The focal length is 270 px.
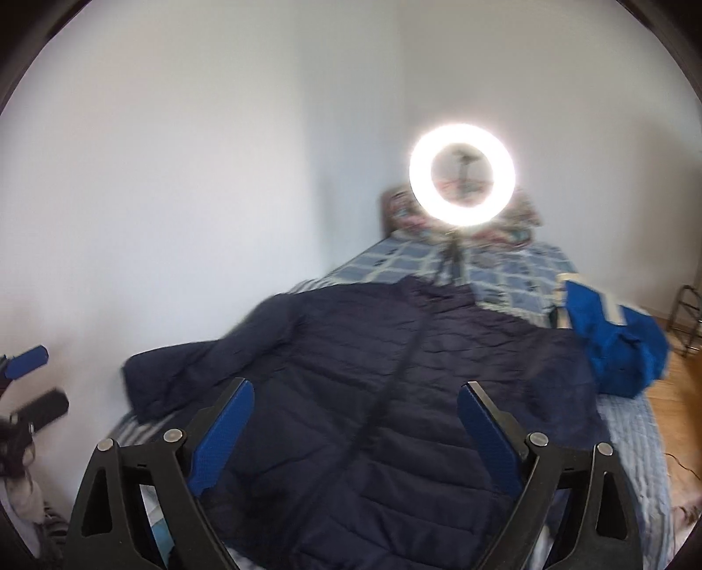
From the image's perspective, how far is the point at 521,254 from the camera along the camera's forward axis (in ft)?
3.660

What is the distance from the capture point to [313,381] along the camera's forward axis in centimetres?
47.7

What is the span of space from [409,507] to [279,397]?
0.281 meters

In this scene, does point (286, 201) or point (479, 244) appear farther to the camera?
point (479, 244)

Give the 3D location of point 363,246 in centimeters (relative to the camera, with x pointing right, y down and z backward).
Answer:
(5.9, -22.1, -115.0)

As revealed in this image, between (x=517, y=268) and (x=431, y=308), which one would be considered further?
(x=517, y=268)

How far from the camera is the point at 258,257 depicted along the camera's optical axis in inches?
24.92

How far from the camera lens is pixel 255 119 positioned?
49.4cm

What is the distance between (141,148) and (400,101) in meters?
1.334

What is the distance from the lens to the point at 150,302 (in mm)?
399

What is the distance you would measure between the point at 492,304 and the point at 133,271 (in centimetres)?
89.5

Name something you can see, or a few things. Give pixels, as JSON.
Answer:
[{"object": "blue garment", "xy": [614, 342]}]

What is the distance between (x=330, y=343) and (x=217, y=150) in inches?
18.40

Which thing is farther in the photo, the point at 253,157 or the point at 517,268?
the point at 517,268

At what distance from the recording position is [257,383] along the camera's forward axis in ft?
1.555

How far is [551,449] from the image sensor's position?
5.3 centimetres

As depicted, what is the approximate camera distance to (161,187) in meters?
0.363

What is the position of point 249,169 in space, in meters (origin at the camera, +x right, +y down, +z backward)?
(-0.225, -0.288, -0.531)
